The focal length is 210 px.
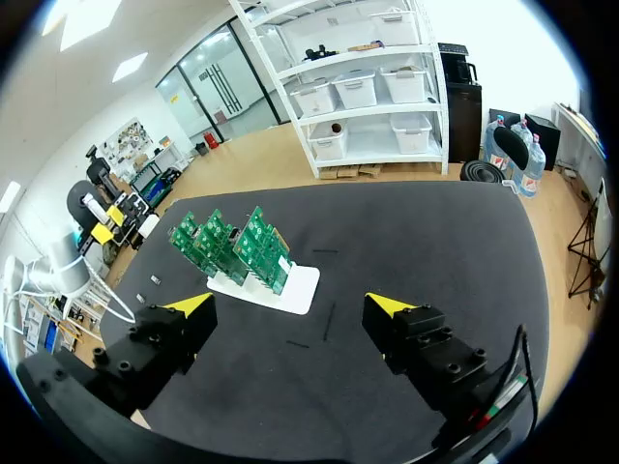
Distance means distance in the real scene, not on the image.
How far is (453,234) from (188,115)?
16.350 ft

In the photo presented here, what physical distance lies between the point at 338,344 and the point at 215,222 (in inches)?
9.28

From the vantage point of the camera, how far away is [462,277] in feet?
0.689

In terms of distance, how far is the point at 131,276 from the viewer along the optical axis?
54.6cm

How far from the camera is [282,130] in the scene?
3.007 metres

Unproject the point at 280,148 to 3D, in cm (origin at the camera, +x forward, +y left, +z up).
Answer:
(255.2, 19.7, 100.7)

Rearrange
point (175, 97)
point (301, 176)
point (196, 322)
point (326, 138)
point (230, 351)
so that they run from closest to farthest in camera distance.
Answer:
point (196, 322) < point (230, 351) < point (326, 138) < point (301, 176) < point (175, 97)

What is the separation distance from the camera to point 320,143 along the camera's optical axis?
4.991 ft

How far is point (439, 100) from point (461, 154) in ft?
1.925

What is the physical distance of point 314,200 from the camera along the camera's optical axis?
1.448ft

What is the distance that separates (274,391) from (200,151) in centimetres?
466.8

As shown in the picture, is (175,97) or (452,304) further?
(175,97)

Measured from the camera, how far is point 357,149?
5.159 ft

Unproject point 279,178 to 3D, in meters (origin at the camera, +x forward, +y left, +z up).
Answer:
(2.038, 0.172, 0.474)

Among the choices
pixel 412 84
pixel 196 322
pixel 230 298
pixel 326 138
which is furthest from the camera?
pixel 326 138

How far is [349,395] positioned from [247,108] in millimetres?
4011

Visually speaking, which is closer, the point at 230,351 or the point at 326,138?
the point at 230,351

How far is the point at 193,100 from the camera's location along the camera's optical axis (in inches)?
129.70

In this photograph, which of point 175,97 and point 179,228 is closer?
point 179,228

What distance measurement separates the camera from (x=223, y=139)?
13.036 ft

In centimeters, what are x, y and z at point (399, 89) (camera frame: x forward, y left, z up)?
(96.6, -66.4, 86.8)

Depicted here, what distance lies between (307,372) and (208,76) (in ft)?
14.151

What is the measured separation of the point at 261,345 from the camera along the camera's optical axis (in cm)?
26.4
